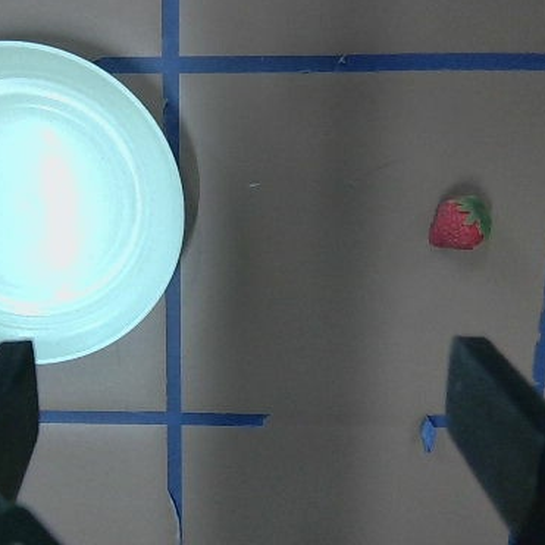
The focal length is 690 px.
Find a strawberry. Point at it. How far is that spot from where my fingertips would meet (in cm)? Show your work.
Where the fingertips would meet: pixel (240, 357), depth ~ 15.9 cm
Strawberry: pixel (462, 225), depth ~ 39.0 cm
Ahead = object depth - fingertip depth = 39.0 - 15.9 = 23.1 cm
Right of the fingertips ~ 14.2 cm
Down from the fingertips ~ -1.9 cm
Straight-line distance = sqrt(ahead**2 + right**2 + down**2) = sqrt(23.1**2 + 14.2**2 + (-1.9)**2) = 27.2 cm
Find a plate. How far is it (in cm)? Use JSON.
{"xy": [18, 191], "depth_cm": 42.1}
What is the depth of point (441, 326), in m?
0.44
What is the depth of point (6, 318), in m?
0.44
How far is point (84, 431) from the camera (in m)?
0.47
